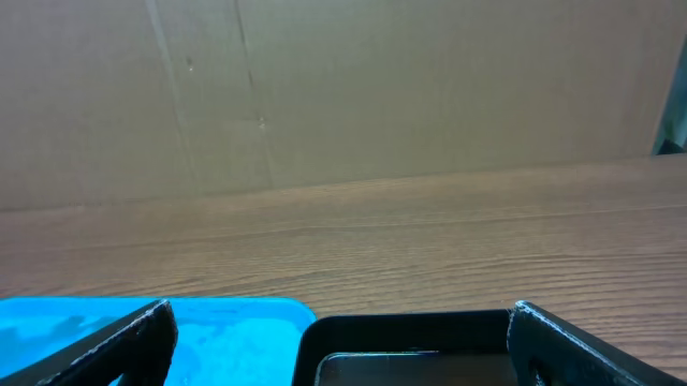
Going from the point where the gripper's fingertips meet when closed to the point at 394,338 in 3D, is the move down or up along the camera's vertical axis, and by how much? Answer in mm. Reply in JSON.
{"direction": "down", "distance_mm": 84}

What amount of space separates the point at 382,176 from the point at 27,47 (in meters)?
0.650

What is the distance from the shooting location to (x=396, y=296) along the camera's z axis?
1.173ft

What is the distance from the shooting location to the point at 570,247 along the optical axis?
0.395 meters

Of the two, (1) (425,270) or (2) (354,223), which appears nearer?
(1) (425,270)

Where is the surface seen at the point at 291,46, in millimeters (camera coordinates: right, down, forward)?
(-80, -236, 565)

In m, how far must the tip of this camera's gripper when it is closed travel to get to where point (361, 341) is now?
0.209

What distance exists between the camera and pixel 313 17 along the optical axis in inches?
21.50

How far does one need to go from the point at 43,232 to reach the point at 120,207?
12.2 centimetres

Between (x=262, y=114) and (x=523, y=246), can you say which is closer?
(x=523, y=246)

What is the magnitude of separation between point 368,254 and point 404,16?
1.220 ft

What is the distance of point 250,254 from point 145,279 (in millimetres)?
134

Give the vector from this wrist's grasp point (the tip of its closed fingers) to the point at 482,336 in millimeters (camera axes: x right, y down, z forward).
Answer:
(112, 79, 177)

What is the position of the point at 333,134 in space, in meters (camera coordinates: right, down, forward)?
(-0.013, -0.101, 0.619)

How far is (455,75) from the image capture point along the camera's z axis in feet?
1.869

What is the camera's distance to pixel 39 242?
0.565m

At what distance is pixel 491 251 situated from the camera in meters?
0.404

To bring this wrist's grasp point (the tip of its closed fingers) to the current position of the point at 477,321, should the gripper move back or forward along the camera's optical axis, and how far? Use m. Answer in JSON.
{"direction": "forward", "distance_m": 0.173}

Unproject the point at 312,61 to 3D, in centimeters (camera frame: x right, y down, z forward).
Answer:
(-4.5, -21.4, 57.3)

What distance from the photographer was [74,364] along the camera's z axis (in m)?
0.061

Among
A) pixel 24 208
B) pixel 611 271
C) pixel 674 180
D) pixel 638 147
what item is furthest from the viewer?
pixel 24 208

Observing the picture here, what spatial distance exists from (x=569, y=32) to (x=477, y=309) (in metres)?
0.473

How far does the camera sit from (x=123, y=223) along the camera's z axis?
0.596 m

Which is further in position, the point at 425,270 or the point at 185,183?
the point at 185,183

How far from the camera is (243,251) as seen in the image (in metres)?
0.475

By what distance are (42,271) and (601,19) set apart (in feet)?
2.956

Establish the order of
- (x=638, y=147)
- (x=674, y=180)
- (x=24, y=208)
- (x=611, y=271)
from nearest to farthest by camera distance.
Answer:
1. (x=611, y=271)
2. (x=674, y=180)
3. (x=638, y=147)
4. (x=24, y=208)
